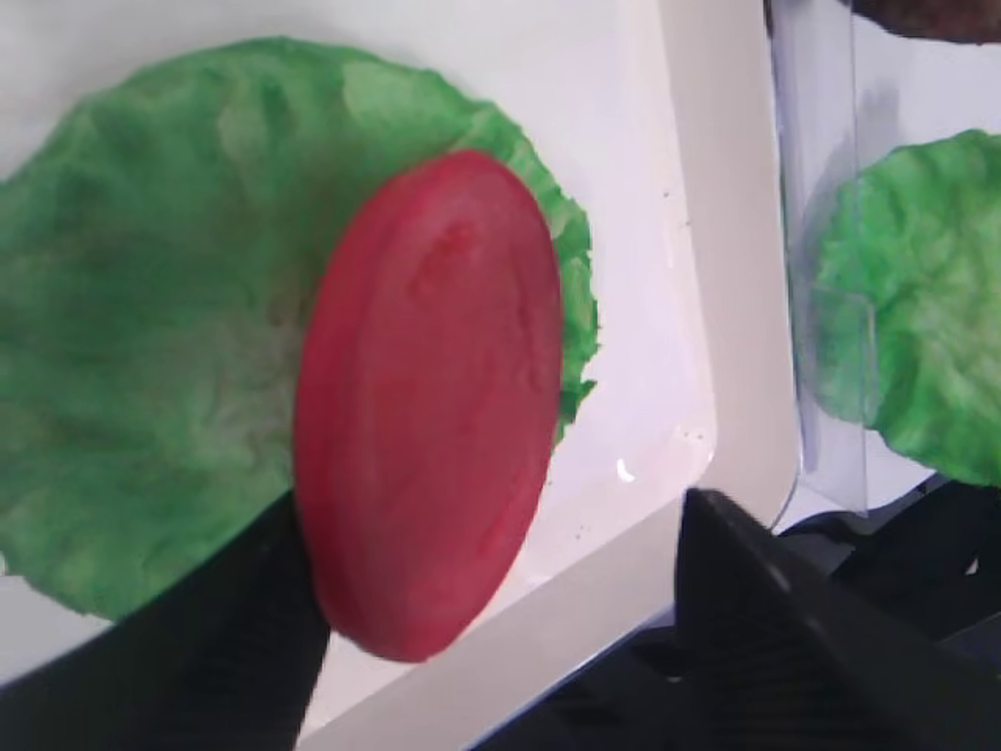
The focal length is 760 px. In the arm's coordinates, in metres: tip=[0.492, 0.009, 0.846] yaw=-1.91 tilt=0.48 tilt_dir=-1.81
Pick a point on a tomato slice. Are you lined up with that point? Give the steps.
Tomato slice: at (429, 395)
Going straight down, the gripper lands at: (485, 495)
Gap right in the picture ≈ -0.012 m
Gap up in the picture ≈ 0.021 m
Picture right, in the arm's axes = (cos(yaw), sin(yaw)) = (cos(-1.91), sin(-1.91)) = (-0.333, -0.943)
Picture up, in the arm's axes = (-sin(yaw), cos(yaw)) = (0.943, -0.333)
Move = gap right × picture right + gap up × picture up = -0.012 × (-0.333, -0.943) + 0.021 × (0.943, -0.333) = (0.024, 0.004) m
Target = tip + move = (0.492, 0.009) + (0.024, 0.004) = (0.516, 0.013) m
Length of the move = √(0.024² + 0.004²) = 0.024 m
Lined up (within 0.02 m)? 0.024 ≥ 0.02, so no
